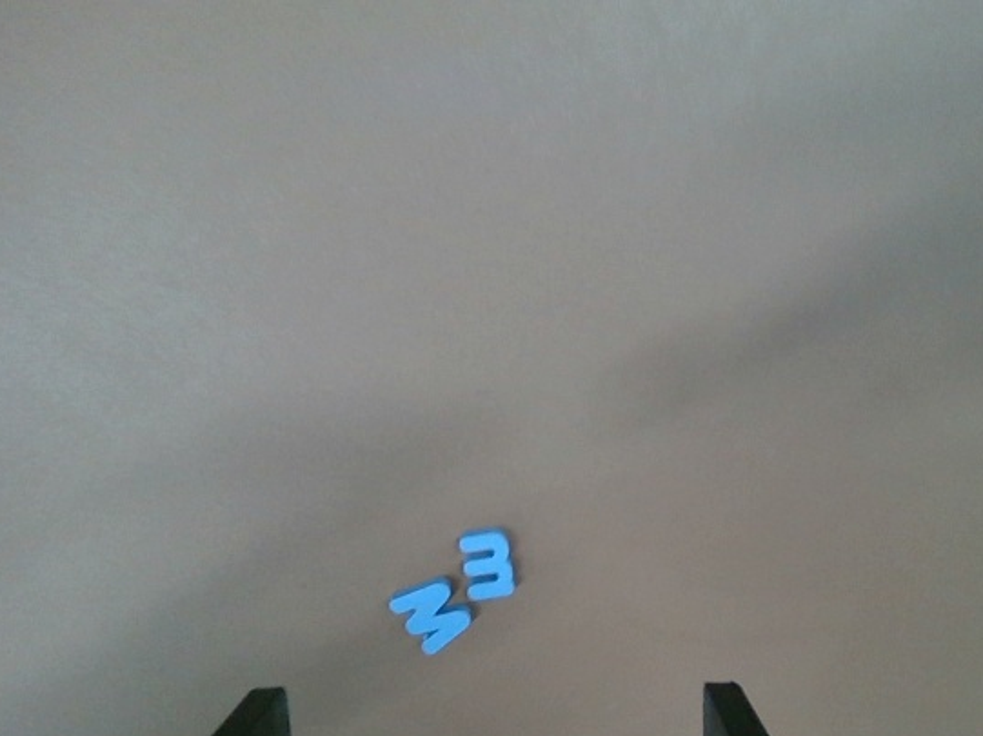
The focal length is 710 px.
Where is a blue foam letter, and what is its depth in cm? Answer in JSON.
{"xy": [433, 622], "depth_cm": 36.2}
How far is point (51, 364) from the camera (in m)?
0.314
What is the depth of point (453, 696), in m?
0.386
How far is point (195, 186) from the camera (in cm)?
29.8
